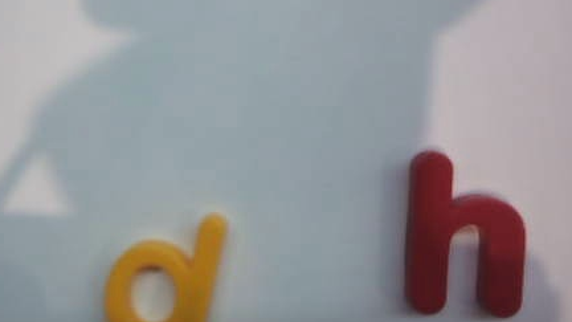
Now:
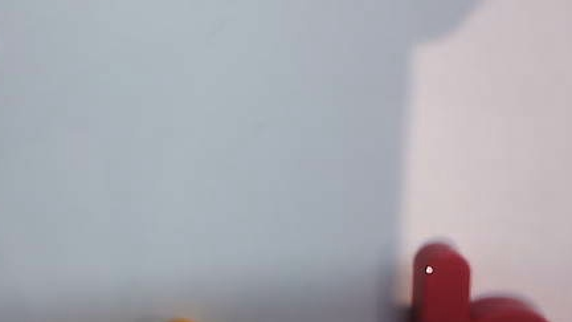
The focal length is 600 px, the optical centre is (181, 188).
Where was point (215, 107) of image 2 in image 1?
[258, 44]
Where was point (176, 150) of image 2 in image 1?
[227, 77]
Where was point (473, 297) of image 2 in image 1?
[456, 193]
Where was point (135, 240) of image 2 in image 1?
[193, 148]
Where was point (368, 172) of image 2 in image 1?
[376, 95]
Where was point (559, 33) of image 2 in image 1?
out of view
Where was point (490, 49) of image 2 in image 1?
out of view
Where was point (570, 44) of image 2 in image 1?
out of view
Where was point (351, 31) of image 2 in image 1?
out of view
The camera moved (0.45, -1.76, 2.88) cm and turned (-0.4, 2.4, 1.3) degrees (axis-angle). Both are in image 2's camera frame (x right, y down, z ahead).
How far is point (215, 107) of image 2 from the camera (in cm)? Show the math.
Match in image 1: (258, 44)
Lens distortion: small
Without the rotation = (258, 44) rotated by (0.4, -2.4, -1.3) degrees = (229, 39)
Shift in y = 39 − 107 = -68 px
Pixels from centre = 39 − 188 = -149 px
Depth = (focal length × move down − pixels from centre × move ahead) ÷ shift = (600 × (-1.76) − (-149) × 2.88) ÷ (-68) = (-1056 − (-429.12)) ÷ (-68) = -626.88 ÷ (-68) = 9.2 cm
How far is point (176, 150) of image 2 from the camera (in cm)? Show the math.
Match in image 1: (227, 77)
Lens distortion: small
Without the rotation = (227, 77) rotated by (0.4, -2.4, -1.3) degrees = (199, 72)
Shift in y = 72 − 150 = -78 px
Pixels from centre = 72 − 188 = -116 px
Depth = (focal length × move down − pixels from centre × move ahead) ÷ shift = (600 × (-1.76) − (-116) × 2.88) ÷ (-78) = (-1056 − (-334.08)) ÷ (-78) = -721.92 ÷ (-78) = 9.3 cm
